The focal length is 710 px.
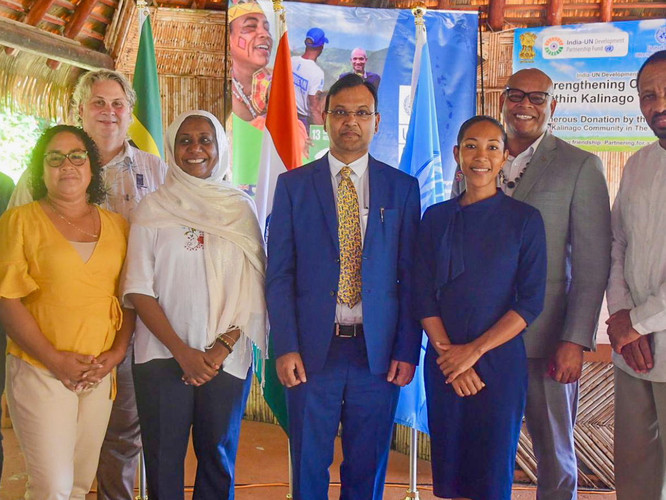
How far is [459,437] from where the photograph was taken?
2.44m

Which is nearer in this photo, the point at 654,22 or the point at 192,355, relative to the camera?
the point at 192,355

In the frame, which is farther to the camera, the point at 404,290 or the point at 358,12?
the point at 358,12

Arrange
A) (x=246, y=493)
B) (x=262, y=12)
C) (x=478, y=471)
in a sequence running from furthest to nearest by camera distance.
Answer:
(x=262, y=12)
(x=246, y=493)
(x=478, y=471)

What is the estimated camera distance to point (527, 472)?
379cm

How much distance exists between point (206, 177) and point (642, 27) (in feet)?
14.4

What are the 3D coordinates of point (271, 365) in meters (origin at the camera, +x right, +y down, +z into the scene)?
(-0.27, 0.51, 3.11)

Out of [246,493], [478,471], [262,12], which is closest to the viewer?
[478,471]

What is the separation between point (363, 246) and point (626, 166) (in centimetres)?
104

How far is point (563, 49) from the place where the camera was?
572 cm

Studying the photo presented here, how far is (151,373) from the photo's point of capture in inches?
97.7

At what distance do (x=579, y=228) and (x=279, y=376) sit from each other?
3.95 feet

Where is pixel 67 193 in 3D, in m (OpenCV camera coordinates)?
(-0.89, -0.19, 2.39)

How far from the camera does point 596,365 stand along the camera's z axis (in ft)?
12.4

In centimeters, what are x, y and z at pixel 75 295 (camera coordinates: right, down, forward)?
(-84, 15, 231)

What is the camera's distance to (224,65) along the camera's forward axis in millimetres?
5545

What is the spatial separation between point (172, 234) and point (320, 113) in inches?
128

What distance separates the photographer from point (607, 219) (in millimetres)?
2617

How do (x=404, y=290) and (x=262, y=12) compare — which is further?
(x=262, y=12)

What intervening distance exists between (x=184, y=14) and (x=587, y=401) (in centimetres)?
395

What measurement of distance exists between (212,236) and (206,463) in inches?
32.1

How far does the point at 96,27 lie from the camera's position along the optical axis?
5426mm

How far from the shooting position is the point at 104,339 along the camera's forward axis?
238cm
